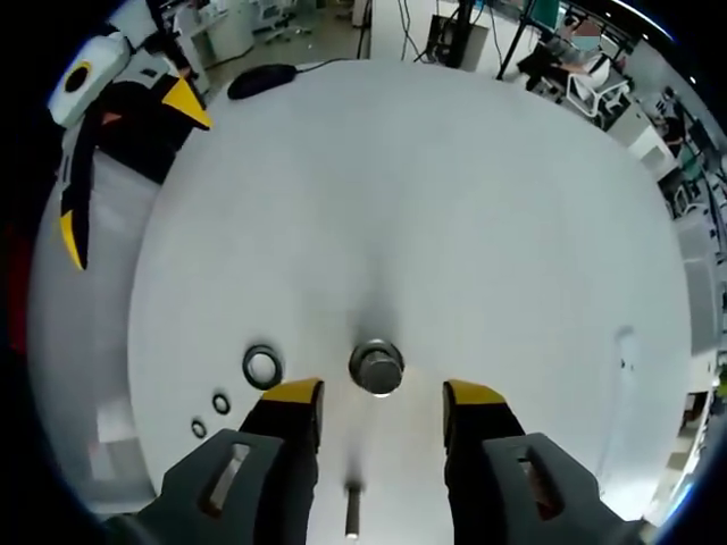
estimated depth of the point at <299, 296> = 18 centimetres
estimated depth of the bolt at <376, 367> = 10 centimetres
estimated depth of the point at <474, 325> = 18 centimetres
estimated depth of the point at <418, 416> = 16 centimetres
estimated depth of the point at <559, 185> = 22 centimetres
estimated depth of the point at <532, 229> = 20 centimetres
